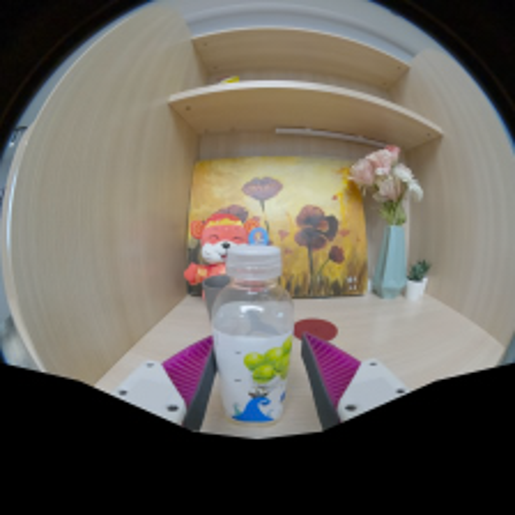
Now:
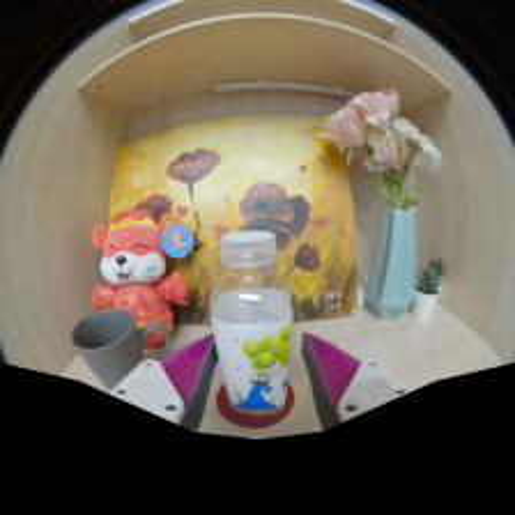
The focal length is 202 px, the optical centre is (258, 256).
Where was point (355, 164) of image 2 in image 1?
[367, 196]
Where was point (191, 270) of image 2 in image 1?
hidden
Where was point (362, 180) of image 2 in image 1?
[371, 207]
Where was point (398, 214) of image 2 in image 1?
[393, 229]
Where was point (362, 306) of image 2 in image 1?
[370, 291]
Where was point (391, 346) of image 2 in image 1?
[390, 310]
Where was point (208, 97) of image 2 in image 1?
[267, 135]
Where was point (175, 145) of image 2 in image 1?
[248, 171]
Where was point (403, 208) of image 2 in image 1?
[396, 224]
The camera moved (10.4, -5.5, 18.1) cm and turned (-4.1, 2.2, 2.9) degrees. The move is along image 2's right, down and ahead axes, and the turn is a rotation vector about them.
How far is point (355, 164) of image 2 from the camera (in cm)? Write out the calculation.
Same point in image 1: (367, 196)
Lens distortion: too large to triangulate
Estimated depth ~ 38.4 cm
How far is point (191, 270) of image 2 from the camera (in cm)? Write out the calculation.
Same point in image 1: hidden, so can't triangulate
Estimated depth ~ 33.6 cm
